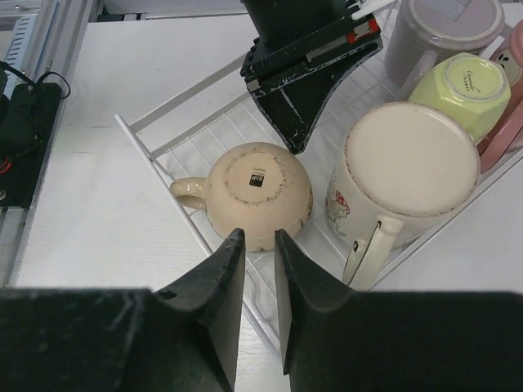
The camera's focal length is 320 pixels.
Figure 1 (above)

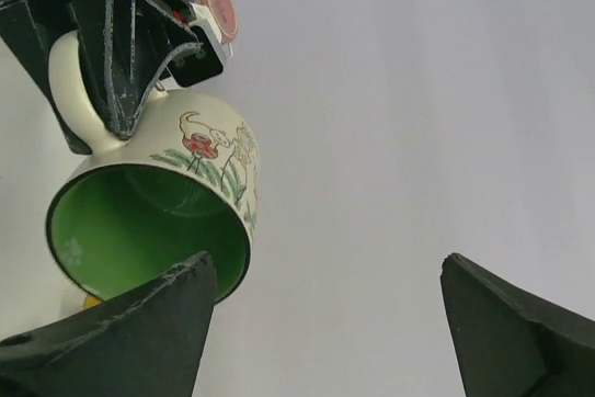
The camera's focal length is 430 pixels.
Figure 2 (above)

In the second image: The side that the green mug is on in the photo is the left.
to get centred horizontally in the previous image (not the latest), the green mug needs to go left.
